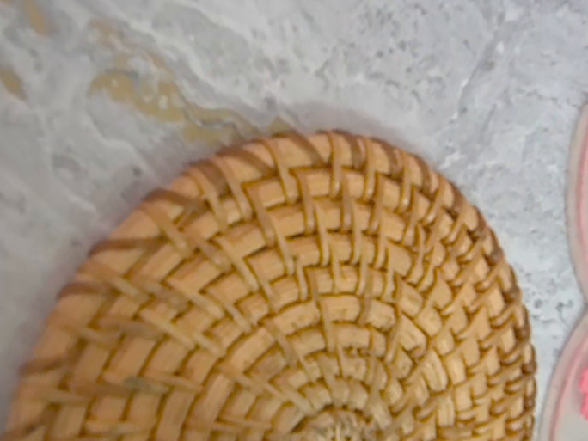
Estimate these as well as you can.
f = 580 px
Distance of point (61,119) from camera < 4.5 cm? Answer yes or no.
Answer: no
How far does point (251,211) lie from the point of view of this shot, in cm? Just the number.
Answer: 9.3
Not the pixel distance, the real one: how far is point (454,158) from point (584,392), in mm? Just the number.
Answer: 71
